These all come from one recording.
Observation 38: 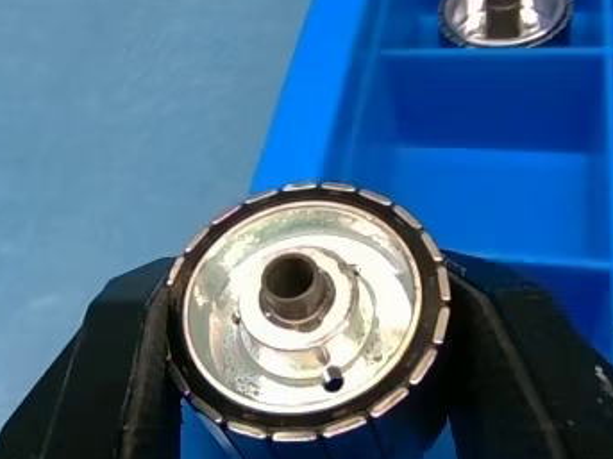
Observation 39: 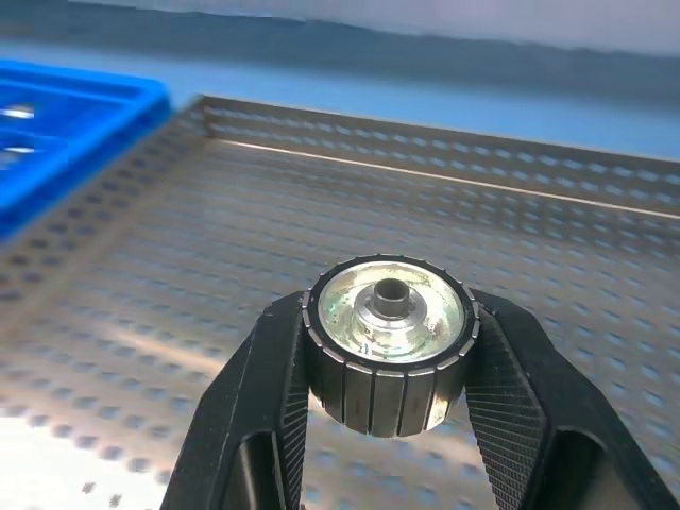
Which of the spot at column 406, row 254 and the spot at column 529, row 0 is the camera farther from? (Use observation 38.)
spot at column 529, row 0
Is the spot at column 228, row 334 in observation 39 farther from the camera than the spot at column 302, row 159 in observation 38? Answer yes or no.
Yes
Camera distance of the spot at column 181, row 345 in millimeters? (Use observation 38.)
86
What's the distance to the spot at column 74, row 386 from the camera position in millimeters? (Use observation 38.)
71
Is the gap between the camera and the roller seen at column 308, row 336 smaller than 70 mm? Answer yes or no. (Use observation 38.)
No
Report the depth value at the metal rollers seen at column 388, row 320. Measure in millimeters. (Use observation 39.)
81
